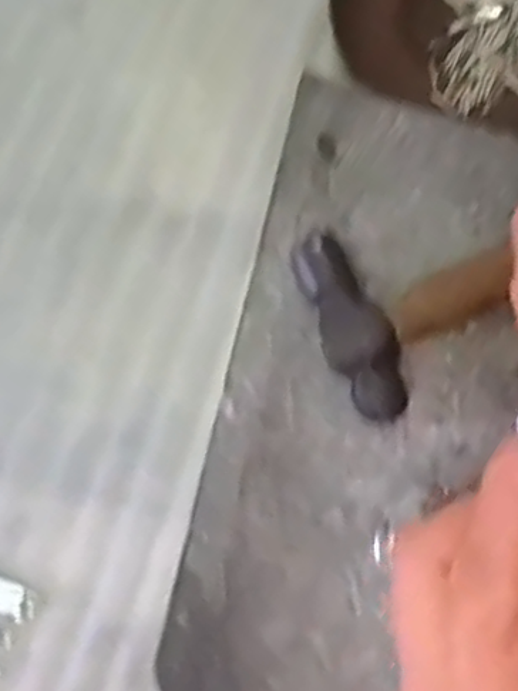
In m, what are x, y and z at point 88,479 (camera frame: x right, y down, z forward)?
(-0.067, 0.053, 0.344)

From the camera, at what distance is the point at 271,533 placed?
283mm

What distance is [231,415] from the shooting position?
0.288 m

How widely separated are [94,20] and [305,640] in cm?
27.4

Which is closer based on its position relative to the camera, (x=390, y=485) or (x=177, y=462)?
(x=390, y=485)

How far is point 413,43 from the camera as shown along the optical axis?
0.362m

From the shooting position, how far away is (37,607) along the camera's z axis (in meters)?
0.336

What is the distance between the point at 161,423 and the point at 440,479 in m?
0.121

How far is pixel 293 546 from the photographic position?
28.2 cm

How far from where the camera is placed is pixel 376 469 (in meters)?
0.284

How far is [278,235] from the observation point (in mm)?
299

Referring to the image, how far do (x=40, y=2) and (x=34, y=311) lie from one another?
139 mm

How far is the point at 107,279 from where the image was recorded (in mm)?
359

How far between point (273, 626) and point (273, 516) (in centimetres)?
3.4

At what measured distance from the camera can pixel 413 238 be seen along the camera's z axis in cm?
29.4

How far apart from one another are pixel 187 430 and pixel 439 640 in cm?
18.3

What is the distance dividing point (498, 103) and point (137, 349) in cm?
18.6

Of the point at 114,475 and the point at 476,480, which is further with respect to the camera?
the point at 114,475

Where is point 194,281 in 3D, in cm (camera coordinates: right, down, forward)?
(-2.7, -2.7, 35.6)

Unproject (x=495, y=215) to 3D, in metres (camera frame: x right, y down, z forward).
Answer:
(0.085, -0.047, 0.298)

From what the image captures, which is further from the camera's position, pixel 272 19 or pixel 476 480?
pixel 272 19
